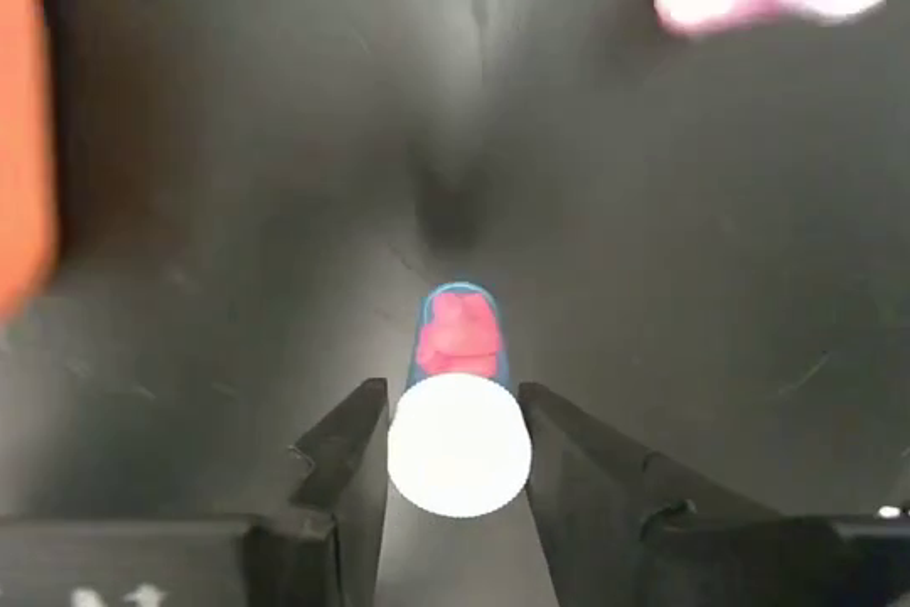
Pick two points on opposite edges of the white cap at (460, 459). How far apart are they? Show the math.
Real size ≈ 2.5 cm
Edges: (460, 373), (460, 516)
Apparent size = 516 − 373 = 143 px
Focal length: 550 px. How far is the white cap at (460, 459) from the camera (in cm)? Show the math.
Depth = focal length × real size ÷ apparent size = 550 × 2.5 ÷ 143 = 9.6 cm
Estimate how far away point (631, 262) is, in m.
0.18
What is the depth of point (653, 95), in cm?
16.6
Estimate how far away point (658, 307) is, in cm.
19.1
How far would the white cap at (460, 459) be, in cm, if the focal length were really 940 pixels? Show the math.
Depth = focal length × real size ÷ apparent size = 940 × 2.5 ÷ 143 = 16.4 cm
